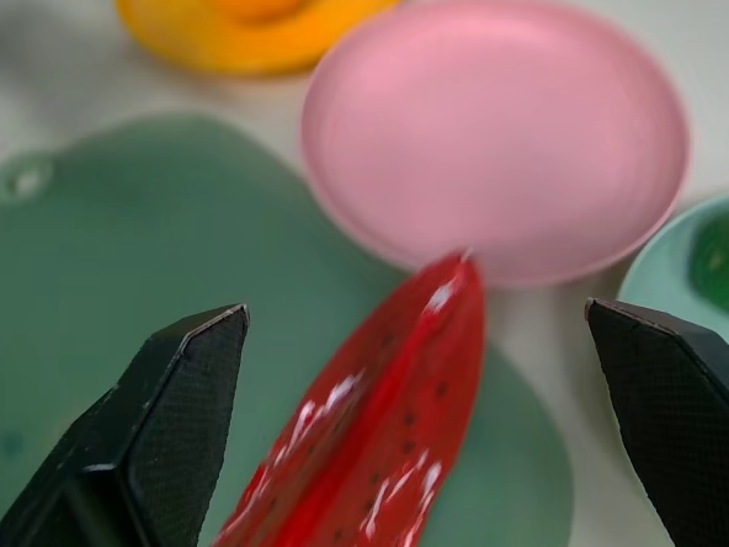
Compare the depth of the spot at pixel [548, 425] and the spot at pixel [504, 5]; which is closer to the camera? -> the spot at pixel [548, 425]
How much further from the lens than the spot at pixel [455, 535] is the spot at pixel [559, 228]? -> about 4.7 centimetres
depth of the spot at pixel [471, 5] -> about 29.1 centimetres
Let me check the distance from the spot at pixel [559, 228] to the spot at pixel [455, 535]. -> about 14.1 centimetres
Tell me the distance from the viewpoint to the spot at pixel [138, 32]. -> about 29.6 centimetres
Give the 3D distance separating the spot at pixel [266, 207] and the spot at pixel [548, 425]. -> about 16.4 centimetres
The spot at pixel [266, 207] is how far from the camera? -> about 24.6 centimetres
